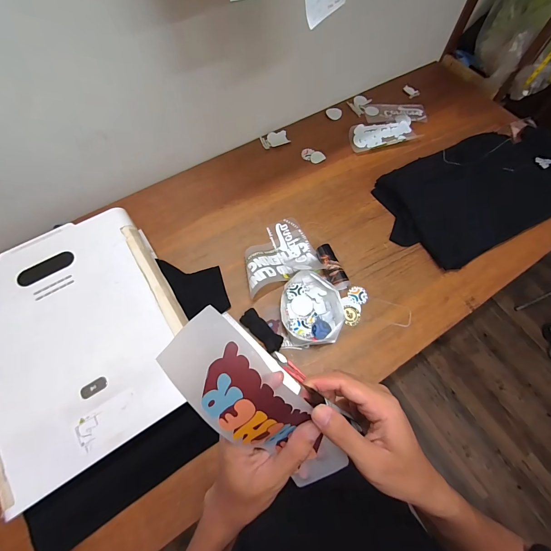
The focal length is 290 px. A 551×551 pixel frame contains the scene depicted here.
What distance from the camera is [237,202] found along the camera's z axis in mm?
970

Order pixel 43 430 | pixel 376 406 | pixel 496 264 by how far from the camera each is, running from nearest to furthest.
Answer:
pixel 376 406 → pixel 43 430 → pixel 496 264

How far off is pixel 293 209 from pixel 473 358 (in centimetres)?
134.0

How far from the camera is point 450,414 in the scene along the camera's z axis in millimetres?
1437

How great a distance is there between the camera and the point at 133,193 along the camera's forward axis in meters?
0.972

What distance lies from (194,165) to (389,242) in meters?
0.728

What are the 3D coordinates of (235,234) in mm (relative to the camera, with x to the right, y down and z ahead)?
(-126, -128, 907)

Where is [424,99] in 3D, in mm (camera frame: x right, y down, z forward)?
(629, -742, 1218)

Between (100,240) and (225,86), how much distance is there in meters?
0.623

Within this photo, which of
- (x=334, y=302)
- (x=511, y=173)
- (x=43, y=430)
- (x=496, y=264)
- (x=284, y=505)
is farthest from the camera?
(x=511, y=173)

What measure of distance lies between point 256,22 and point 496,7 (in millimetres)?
1008

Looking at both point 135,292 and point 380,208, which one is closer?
point 135,292

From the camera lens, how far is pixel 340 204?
0.960 meters

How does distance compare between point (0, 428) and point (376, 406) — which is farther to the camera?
point (0, 428)

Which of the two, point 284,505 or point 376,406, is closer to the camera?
point 376,406

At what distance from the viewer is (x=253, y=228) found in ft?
3.007

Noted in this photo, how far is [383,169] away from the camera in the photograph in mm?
1025

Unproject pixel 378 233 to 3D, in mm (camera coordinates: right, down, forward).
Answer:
(329, -134, 925)

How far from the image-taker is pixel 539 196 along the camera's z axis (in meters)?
0.958

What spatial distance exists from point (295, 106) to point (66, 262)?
3.022 feet

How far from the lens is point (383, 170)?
1.022 meters

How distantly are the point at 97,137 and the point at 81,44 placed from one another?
0.209 metres

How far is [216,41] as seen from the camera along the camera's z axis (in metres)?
0.815
